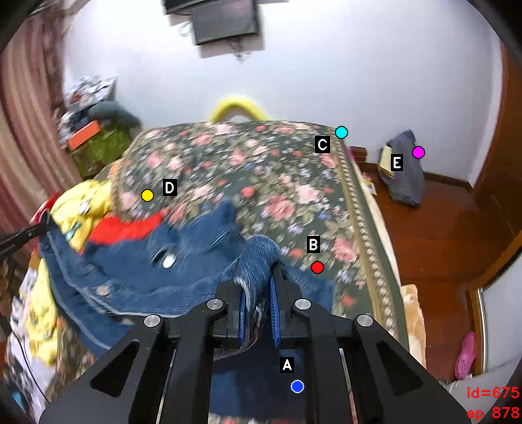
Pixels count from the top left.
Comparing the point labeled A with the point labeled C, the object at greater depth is the point labeled C.
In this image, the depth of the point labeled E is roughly 1.071 meters.
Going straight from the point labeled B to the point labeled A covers 0.198 meters.
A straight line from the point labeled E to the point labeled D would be 1.665 meters long.
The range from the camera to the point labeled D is 0.519 meters.
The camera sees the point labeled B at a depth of 0.317 meters.
